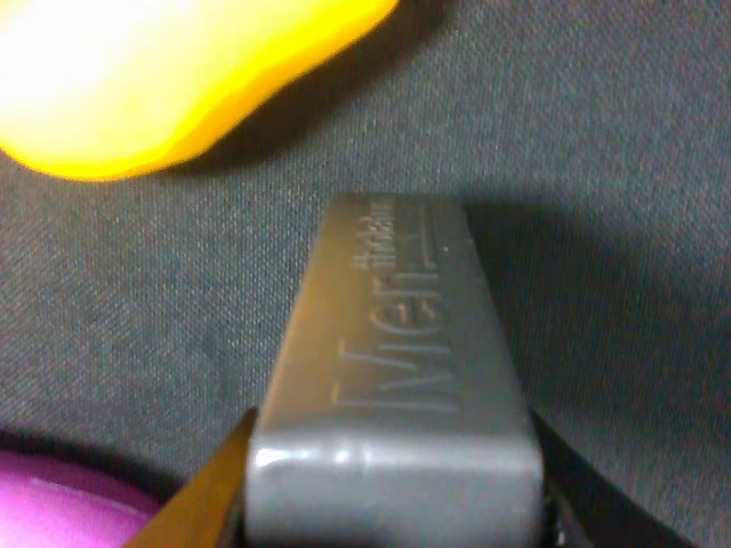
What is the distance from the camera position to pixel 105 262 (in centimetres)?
23.8

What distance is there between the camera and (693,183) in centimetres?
22.3

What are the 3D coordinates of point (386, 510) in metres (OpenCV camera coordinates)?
(0.003, 0.028, 0.082)

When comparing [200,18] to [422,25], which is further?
[422,25]

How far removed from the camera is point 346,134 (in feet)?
0.728

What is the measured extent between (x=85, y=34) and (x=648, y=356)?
0.658 ft

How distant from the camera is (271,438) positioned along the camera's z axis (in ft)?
0.269

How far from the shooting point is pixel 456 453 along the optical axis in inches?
3.20

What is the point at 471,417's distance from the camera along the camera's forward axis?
0.085 meters

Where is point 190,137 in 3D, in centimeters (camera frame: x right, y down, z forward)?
(-4.5, -3.6, 17.8)

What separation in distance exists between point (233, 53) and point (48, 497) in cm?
15.5

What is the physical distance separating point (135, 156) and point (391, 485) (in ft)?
0.421

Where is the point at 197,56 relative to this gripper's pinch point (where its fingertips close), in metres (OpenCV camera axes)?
(-0.045, -0.084, 0.048)

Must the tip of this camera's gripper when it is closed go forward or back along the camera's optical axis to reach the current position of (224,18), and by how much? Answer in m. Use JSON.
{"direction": "forward", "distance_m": 0.045}

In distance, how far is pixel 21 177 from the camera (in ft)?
0.755

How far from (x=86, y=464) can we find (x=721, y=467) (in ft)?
0.767

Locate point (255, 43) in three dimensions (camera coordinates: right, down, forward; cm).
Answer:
(-2.6, -5.7, 16.8)

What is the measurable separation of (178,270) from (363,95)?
86mm

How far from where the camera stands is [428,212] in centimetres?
16.5

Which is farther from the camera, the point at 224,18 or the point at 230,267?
the point at 230,267

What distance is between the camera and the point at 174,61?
0.548 feet

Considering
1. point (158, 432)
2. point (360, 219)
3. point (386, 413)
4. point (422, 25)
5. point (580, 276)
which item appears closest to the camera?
point (386, 413)

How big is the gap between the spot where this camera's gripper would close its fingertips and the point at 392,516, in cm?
3.7

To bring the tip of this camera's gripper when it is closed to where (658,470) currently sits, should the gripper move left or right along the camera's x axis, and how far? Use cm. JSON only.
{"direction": "right", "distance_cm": 4.3}

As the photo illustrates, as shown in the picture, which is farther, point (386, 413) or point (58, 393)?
point (58, 393)

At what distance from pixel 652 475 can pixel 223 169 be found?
7.43 inches

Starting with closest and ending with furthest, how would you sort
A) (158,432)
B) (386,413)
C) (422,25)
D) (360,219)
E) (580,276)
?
(386,413) < (360,219) < (422,25) < (580,276) < (158,432)
